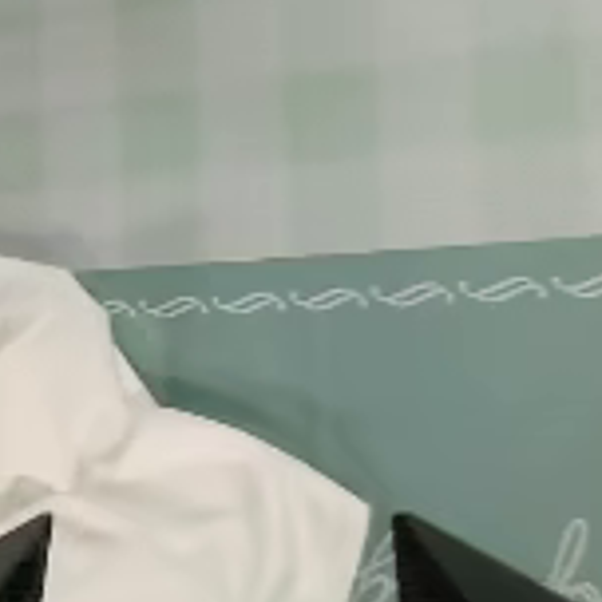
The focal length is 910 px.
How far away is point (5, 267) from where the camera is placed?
40.2 cm

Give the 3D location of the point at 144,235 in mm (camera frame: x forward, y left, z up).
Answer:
(417, 72, 30)

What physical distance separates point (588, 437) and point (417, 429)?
64 millimetres

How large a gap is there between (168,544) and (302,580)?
57mm

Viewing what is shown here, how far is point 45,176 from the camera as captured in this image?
0.43m

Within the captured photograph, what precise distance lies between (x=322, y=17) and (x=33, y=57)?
14.4cm

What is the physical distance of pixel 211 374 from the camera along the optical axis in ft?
1.31

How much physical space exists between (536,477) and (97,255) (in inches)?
8.55

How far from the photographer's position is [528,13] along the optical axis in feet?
1.26

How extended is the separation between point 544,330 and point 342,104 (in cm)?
12.8

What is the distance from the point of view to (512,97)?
38.1cm

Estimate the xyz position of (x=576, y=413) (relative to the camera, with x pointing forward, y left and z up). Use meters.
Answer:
(0.357, -0.105, -0.044)

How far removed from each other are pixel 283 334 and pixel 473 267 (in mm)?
83

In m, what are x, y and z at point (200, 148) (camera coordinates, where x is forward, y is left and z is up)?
(0.415, 0.046, 0.069)

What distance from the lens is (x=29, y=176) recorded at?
1.432 ft

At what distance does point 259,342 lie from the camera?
39.5 centimetres

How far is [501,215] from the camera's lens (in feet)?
1.23

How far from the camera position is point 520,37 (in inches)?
15.10
